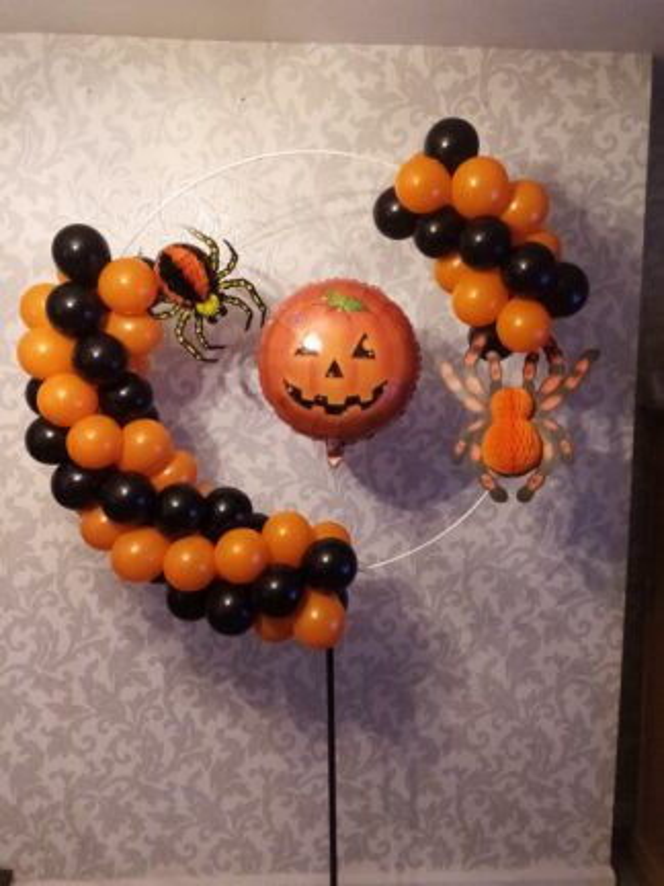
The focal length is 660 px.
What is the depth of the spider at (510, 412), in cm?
144.0
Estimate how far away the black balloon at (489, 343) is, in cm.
151.5
